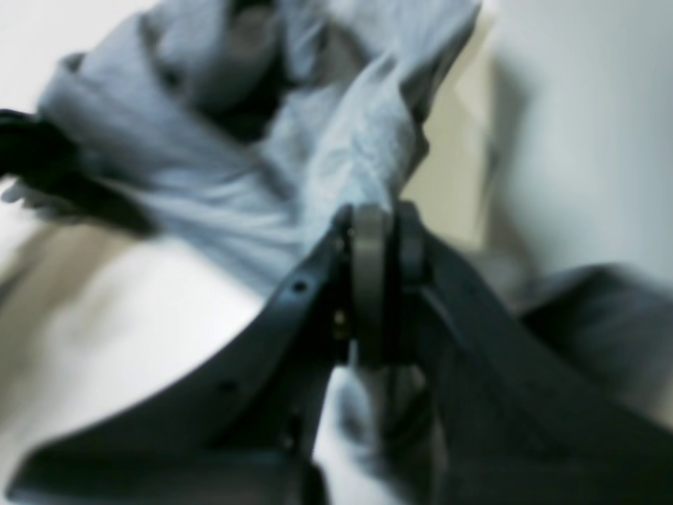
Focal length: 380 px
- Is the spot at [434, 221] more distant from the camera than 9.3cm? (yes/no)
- Yes
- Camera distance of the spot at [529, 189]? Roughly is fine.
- 21cm
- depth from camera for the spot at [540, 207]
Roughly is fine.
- 20cm
